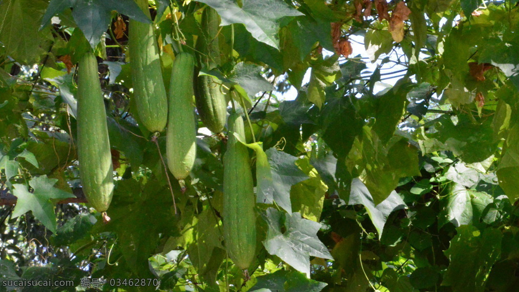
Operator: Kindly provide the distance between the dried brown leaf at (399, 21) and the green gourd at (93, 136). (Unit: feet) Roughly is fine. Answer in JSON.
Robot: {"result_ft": 3}
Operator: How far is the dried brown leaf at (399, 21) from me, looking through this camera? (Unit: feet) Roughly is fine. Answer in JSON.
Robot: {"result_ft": 7}
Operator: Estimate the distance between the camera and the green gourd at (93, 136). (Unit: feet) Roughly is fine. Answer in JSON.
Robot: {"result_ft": 5}
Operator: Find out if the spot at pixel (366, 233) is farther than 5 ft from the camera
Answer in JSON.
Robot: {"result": true}
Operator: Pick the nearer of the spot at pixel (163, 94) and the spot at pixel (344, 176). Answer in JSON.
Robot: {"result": "spot at pixel (163, 94)"}
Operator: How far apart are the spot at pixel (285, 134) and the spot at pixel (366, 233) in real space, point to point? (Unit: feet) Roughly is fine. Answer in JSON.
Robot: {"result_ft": 3}
